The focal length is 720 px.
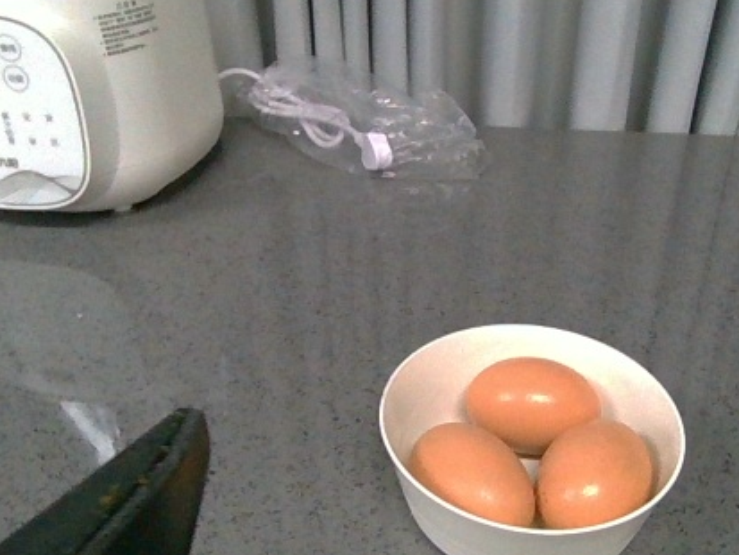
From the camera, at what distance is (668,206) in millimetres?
546

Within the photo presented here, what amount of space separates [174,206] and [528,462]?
0.366m

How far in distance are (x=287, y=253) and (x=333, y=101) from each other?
0.684 ft

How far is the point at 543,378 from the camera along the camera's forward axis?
0.300 m

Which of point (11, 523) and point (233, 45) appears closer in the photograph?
point (11, 523)

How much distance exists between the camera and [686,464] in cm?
31.1

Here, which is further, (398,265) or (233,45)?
(233,45)

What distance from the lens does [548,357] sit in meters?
0.321

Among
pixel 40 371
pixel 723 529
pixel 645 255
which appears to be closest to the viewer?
pixel 723 529

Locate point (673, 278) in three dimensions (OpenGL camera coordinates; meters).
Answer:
(0.197, -0.001, -0.450)

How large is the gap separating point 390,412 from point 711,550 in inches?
5.40

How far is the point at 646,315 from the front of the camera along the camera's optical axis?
414 mm

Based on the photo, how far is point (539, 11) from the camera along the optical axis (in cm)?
67.1

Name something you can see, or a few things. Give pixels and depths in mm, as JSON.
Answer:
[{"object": "white bowl", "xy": [526, 543], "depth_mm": 239}]

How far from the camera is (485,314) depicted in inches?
16.58

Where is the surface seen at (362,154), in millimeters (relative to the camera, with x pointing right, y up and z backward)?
(-5, 105, -613)

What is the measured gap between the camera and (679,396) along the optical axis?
35.1cm

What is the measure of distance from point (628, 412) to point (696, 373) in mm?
92
